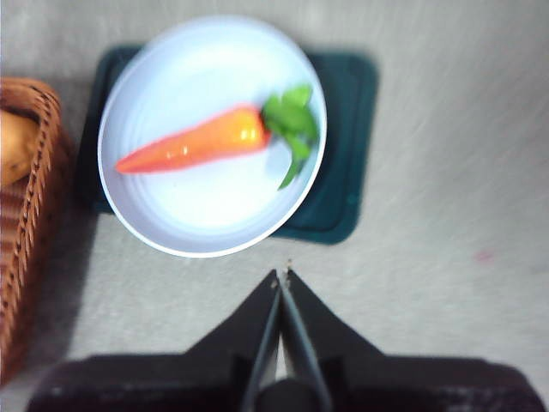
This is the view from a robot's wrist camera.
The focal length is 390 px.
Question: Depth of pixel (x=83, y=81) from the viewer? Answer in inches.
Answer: 15.1

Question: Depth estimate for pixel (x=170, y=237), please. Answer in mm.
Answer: 317

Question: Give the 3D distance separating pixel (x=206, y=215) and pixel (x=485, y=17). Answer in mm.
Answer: 274

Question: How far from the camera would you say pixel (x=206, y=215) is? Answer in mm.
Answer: 329

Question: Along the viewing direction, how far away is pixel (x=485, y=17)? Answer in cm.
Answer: 30.4

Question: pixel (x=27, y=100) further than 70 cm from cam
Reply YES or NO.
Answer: NO

